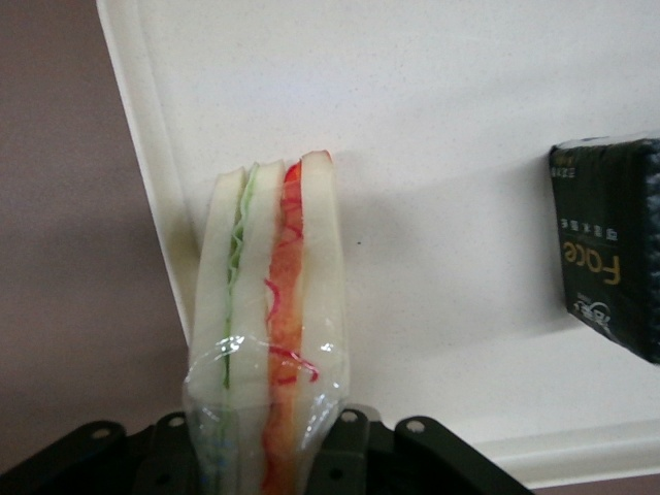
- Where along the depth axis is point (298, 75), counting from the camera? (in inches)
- 6.4 inches
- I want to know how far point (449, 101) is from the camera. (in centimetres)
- 16.4 centimetres
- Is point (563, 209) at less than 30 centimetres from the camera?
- yep
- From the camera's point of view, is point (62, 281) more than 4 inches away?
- yep
